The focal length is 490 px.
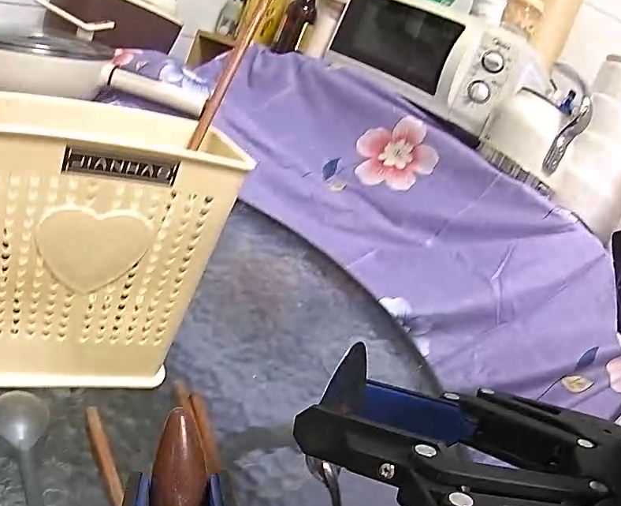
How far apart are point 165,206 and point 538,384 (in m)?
0.643

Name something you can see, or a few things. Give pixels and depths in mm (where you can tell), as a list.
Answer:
- clear plastic spoon [18, 421]
- purple flowered cloth [420, 224]: 827 mm
- cream perforated utensil holder [97, 256]: 217 mm

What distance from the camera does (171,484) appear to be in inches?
3.76

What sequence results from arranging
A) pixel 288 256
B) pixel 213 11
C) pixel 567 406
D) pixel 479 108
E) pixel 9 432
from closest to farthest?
pixel 9 432 → pixel 288 256 → pixel 567 406 → pixel 479 108 → pixel 213 11

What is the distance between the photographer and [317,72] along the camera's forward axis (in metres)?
1.043

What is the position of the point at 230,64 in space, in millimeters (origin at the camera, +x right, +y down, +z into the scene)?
(-42, -116, 277)

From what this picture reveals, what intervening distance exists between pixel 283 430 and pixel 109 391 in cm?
11.9

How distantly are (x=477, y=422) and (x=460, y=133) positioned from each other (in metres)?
0.849

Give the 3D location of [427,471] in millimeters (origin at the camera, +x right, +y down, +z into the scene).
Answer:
(37, 60, 128)

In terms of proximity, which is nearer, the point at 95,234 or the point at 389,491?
the point at 95,234

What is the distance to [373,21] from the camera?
104.9 centimetres

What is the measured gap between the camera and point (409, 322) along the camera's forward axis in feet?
2.348

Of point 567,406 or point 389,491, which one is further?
point 567,406

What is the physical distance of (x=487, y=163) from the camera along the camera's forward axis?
81.0 centimetres

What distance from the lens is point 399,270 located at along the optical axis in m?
0.768

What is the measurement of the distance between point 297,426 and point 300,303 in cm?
31.6

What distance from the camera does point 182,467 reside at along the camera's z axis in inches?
3.83

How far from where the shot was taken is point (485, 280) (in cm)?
71.7
